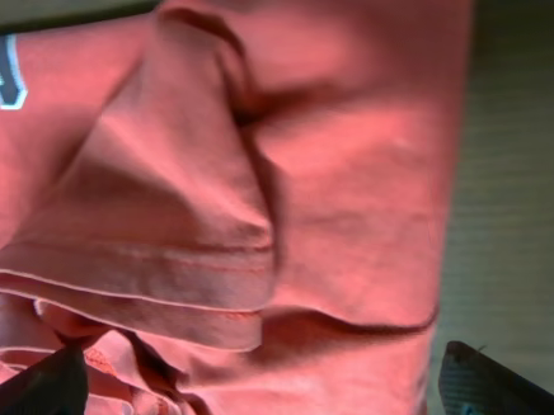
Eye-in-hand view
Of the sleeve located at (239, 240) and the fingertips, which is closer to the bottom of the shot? the fingertips
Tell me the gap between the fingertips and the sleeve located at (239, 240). 5.3 centimetres
